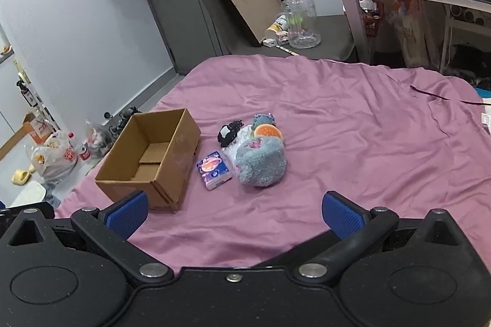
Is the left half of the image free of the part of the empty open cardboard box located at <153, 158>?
no
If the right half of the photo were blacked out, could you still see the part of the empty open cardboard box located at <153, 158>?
yes
